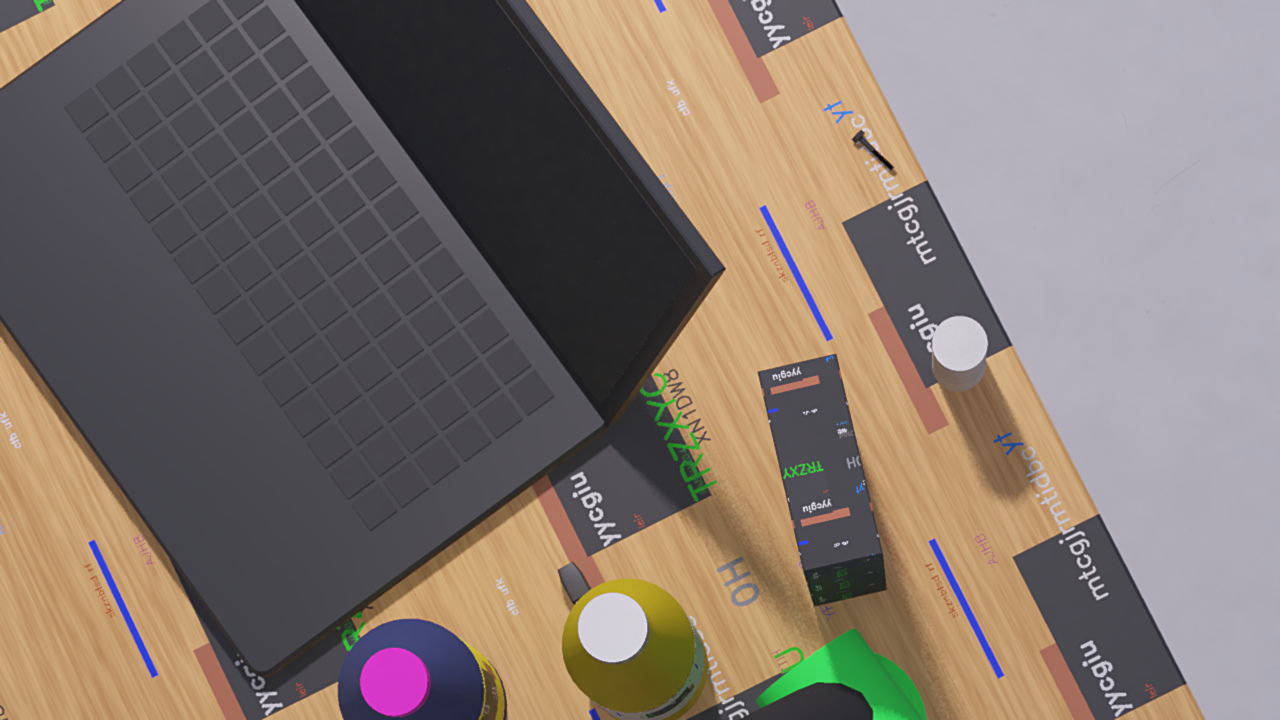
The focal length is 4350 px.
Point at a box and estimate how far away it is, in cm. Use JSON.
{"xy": [823, 479], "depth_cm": 194.1}
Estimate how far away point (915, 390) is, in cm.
212.6
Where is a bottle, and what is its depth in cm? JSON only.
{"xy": [418, 676], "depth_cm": 193.6}
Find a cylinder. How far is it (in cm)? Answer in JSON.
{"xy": [959, 353], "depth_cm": 205.3}
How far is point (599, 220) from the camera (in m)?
2.009
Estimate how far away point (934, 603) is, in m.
2.110
